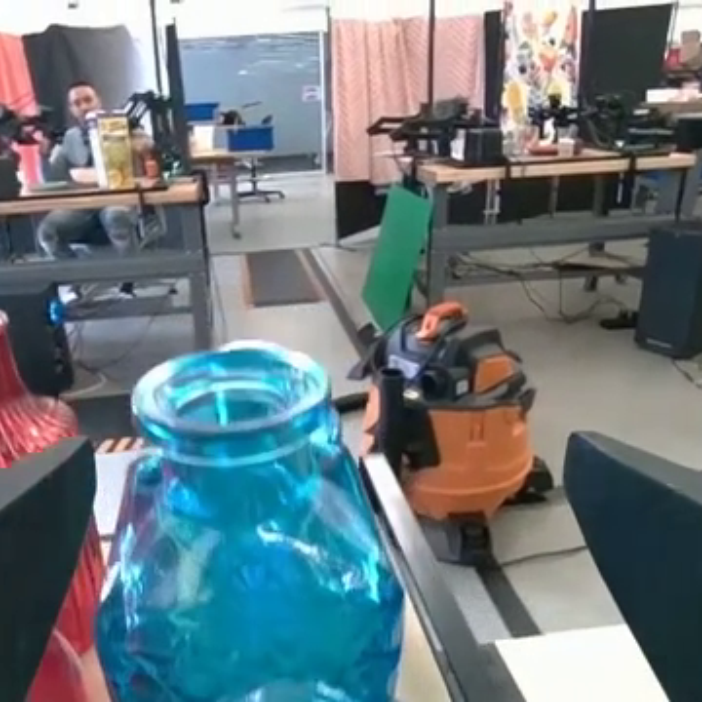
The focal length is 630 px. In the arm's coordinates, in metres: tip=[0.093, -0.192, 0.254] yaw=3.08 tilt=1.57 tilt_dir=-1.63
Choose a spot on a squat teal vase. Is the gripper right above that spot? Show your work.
Squat teal vase: at (250, 613)
Spot straight below the gripper: (345, 629)
Gap right in the picture ≈ -0.018 m
Gap up in the picture ≈ 0.000 m
Picture right, in the arm's axes = (cos(yaw), sin(yaw)) = (cos(3.08), sin(3.08)) = (-0.998, 0.062)
Picture up, in the arm's axes = (-sin(yaw), cos(yaw)) = (-0.062, -0.998)
Move = gap right × picture right + gap up × picture up = -0.018 × (-0.998, 0.062) + 0.000 × (-0.062, -0.998) = (0.018, -0.001) m
Goal = tip + move = (0.093, -0.192) + (0.018, -0.001) = (0.111, -0.193) m
Length of the move = √(0.018² + (-0.001)²) = 0.018 m
Lined up (within 0.02 m)? 0.018 < 0.02, so yes
